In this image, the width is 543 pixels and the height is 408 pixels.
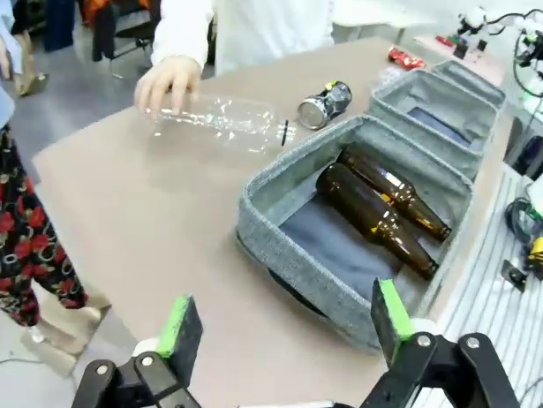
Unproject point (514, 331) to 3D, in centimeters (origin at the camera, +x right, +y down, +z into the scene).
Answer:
(49.9, 25.7, 48.2)

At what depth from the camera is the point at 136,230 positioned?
0.369 metres

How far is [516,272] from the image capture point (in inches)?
22.91

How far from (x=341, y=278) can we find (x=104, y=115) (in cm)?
215.4

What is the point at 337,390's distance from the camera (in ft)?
0.927

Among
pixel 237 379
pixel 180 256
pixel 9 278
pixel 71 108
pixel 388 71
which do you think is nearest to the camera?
pixel 237 379

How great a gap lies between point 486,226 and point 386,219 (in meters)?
0.489

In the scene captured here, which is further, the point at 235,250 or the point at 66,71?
the point at 66,71

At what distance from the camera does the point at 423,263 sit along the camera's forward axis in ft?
1.175

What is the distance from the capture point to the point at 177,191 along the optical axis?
420 millimetres

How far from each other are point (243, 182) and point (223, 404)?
29.0 centimetres

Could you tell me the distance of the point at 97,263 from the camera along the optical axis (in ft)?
1.084

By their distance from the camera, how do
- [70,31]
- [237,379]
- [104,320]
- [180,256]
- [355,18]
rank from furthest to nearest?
[70,31]
[355,18]
[104,320]
[180,256]
[237,379]

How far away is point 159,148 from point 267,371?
35.4 cm

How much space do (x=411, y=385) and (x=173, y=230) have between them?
13.58 inches

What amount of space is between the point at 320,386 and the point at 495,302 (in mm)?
483

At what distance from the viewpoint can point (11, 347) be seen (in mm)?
885

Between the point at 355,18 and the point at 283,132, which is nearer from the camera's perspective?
the point at 283,132

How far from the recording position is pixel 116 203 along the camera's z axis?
0.391m

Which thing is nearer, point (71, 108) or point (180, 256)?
point (180, 256)

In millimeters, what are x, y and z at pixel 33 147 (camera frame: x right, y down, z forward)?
(-1575, -390, 1693)

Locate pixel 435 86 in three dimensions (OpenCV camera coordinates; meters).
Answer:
(0.387, -0.279, 0.653)

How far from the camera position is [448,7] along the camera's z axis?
2487mm
